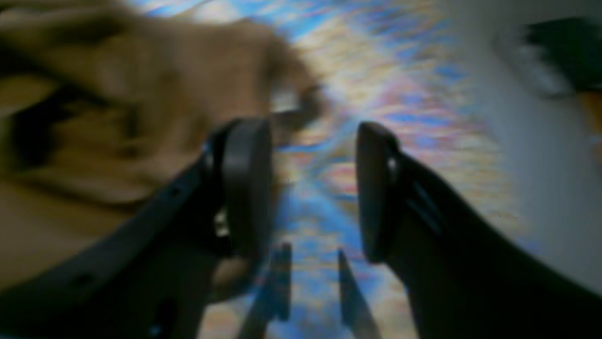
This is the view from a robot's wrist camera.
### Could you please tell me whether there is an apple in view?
No, there is no apple in view.

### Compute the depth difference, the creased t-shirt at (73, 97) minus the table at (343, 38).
-141 millimeters

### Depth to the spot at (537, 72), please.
388 millimeters

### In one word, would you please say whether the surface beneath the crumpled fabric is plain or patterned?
Patterned

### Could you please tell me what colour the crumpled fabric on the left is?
The crumpled fabric is brown.

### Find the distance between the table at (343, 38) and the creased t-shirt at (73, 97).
238 millimeters

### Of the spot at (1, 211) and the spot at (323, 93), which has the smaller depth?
the spot at (1, 211)

